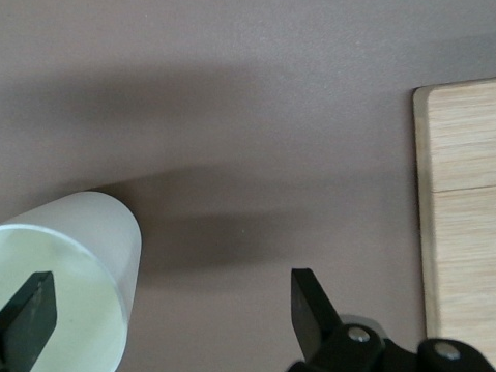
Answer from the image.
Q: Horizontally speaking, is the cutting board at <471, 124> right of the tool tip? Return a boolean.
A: True
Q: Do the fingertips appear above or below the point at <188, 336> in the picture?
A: Above.
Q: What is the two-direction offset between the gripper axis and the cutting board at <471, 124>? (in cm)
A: 14.5 cm right, 5.9 cm up.
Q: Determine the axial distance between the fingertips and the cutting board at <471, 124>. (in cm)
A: About 3.7 cm.
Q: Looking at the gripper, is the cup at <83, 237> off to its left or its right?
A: Left.
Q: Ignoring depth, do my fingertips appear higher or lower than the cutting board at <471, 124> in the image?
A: Lower.
